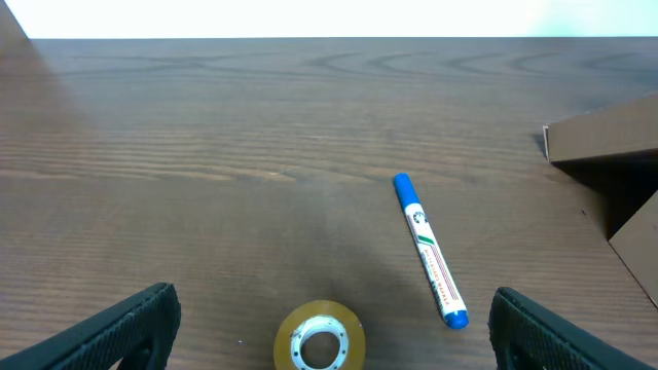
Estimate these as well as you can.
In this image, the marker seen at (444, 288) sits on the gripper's right.
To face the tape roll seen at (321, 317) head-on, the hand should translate 0.6cm to the left and 9.9cm down.
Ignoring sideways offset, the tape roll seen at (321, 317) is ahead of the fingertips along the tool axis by 8.6cm.
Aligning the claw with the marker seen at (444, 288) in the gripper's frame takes 7.9cm to the right and 9.3cm down.
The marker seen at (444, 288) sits 23.1cm from the camera.
